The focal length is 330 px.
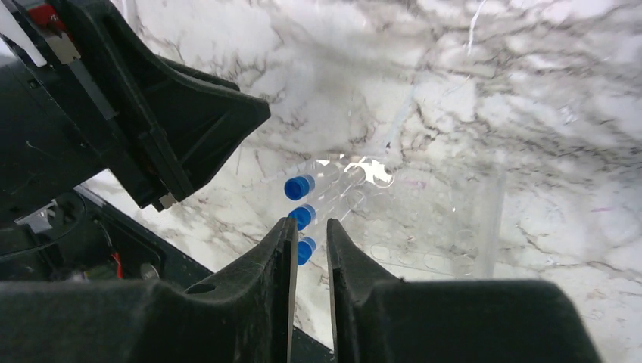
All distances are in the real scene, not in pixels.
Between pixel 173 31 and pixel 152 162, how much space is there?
0.663 ft

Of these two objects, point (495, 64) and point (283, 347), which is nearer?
point (283, 347)

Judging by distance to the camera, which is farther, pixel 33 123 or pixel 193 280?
pixel 193 280

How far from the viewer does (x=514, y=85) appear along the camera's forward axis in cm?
21.1

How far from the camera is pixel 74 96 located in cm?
12.3

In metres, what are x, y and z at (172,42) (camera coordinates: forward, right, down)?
(0.304, -0.140, -0.131)

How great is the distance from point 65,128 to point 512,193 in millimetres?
258

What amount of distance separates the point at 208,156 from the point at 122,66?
75 mm

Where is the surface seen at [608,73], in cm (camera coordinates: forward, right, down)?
(19.2, 16.9, -6.5)

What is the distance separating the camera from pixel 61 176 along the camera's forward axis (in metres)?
0.140

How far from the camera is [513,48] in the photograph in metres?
0.207

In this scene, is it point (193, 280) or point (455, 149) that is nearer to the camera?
point (455, 149)

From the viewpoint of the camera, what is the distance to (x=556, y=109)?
0.206 metres

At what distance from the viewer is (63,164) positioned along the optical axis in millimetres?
138

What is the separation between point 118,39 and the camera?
0.127 m

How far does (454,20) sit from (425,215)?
0.138 metres

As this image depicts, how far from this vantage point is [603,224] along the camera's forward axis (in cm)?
21.2

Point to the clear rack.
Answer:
[447, 227]
